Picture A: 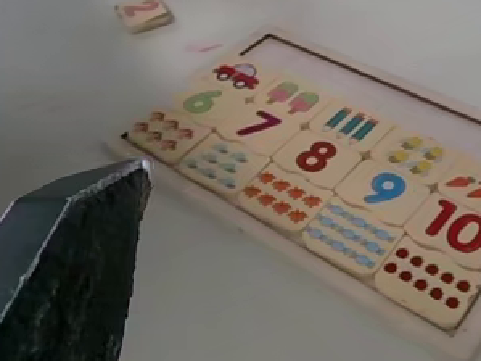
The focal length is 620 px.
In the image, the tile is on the right.
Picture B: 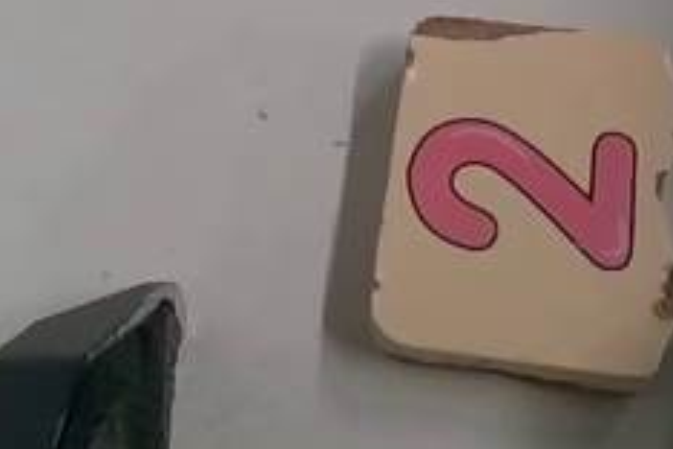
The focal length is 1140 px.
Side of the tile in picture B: right.
